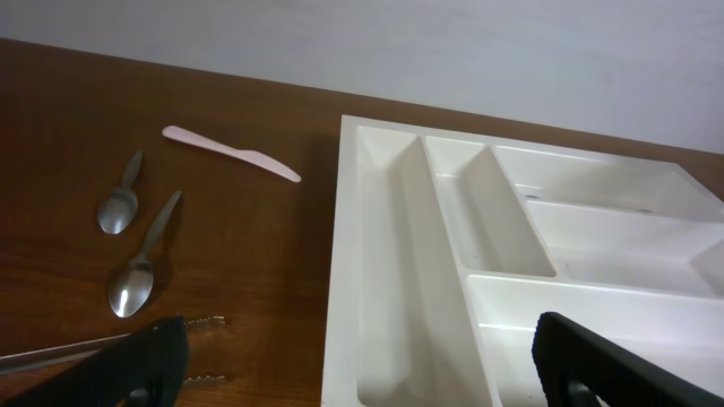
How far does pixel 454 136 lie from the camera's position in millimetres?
428

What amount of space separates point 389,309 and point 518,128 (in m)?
0.440

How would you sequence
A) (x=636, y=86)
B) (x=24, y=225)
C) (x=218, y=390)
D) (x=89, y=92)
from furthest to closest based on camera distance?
1. (x=636, y=86)
2. (x=89, y=92)
3. (x=24, y=225)
4. (x=218, y=390)

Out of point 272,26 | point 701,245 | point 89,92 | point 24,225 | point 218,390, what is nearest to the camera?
point 218,390

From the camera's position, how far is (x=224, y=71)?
0.573 m

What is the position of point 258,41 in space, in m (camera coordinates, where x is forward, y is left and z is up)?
(0.548, 0.158, 0.245)

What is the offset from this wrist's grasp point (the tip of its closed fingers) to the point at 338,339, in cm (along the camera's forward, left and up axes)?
(10.8, 1.3, -4.1)

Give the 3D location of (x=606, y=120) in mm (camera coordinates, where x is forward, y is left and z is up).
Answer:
(630, -421, 146)

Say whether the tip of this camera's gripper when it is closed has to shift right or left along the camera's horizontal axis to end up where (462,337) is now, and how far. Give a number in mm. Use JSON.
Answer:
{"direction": "right", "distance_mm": 63}

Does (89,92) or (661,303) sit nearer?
(661,303)

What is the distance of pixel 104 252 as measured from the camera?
28.5cm

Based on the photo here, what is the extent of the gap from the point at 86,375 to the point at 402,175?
0.380 metres

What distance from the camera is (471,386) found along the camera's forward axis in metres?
0.210

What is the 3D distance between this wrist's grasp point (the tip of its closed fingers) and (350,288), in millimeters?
138

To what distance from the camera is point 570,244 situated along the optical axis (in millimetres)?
381

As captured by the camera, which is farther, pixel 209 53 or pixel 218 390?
pixel 209 53

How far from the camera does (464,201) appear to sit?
0.421 metres

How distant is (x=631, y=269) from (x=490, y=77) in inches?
13.81

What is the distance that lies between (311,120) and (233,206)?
201mm

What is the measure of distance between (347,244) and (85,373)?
20.1cm

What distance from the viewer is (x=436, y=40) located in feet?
1.810

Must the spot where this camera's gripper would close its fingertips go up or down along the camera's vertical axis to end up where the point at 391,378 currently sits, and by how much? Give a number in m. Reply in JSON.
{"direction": "down", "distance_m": 0.083}

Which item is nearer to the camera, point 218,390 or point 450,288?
point 218,390

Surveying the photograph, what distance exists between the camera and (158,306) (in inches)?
10.17

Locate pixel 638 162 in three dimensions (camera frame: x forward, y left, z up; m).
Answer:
(0.459, -0.347, 0.053)

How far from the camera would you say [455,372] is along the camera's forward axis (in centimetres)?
23.0

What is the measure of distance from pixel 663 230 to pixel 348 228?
334 millimetres
